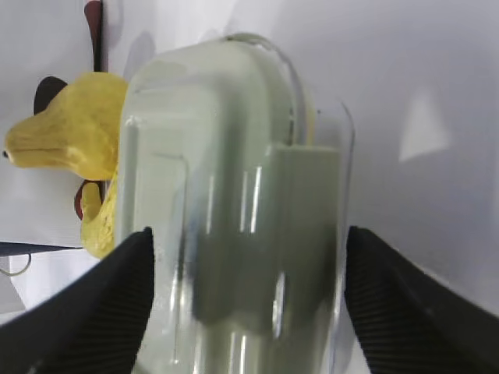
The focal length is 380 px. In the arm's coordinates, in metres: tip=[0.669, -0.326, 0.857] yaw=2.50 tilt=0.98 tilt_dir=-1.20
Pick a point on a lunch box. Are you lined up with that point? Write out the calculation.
Lunch box: pixel (234, 202)
Spot straight below the gripper: (247, 253)
Offset right in the picture ~ 0.011 m (measured parallel to the ground, though from here the point appears left of the landing spot)
Offset up in the picture ~ 0.017 m
Picture right, in the arm's axes = (cos(yaw), sin(yaw)) = (cos(2.50), sin(2.50)) = (-0.801, 0.598)
Picture up, in the arm's axes = (-sin(yaw), cos(yaw)) = (-0.598, -0.801)
Move = offset right * picture right + offset up * picture up = 0.011 * (-0.801, 0.598) + 0.017 * (-0.598, -0.801) = (-0.019, -0.007) m
New position = tip + move = (0.669, -0.326) + (-0.019, -0.007) = (0.650, -0.333) m
Distance to move = sqrt((-0.019)**2 + (-0.007)**2) = 0.02025 m
Lined up (within 0.02 m)? 0.02025 >= 0.02, so no
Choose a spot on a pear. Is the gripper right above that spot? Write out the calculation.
Pear: pixel (65, 136)
Spot straight below the gripper: (247, 253)
Offset right in the picture ~ -0.164 m
Offset up in the picture ~ 0.052 m
Picture right, in the arm's axes = (cos(yaw), sin(yaw)) = (cos(2.50), sin(2.50)) = (-0.801, 0.598)
Picture up, in the arm's axes = (-sin(yaw), cos(yaw)) = (-0.598, -0.801)
Move = offset right * picture right + offset up * picture up = -0.164 * (-0.801, 0.598) + 0.052 * (-0.598, -0.801) = (0.100, -0.140) m
New position = tip + move = (0.669, -0.326) + (0.100, -0.140) = (0.769, -0.466) m
Distance to move = sqrt(0.100**2 + (-0.140)**2) = 0.172 m
Lined up (within 0.02 m)? 0.172 >= 0.02, so no
